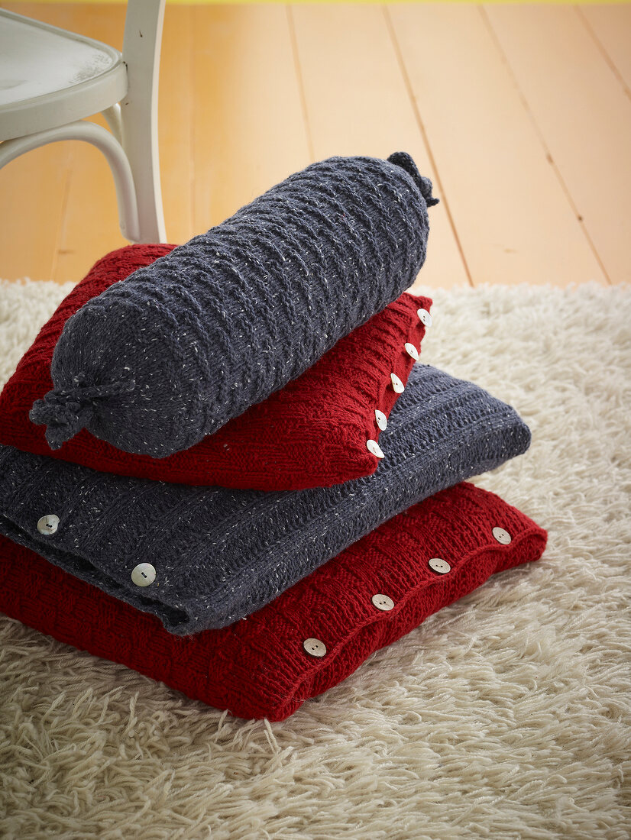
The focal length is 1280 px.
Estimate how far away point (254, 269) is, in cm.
121.7
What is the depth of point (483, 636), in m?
1.407
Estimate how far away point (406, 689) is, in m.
1.342
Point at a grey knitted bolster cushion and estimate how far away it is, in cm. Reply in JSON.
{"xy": [238, 307], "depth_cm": 118.5}
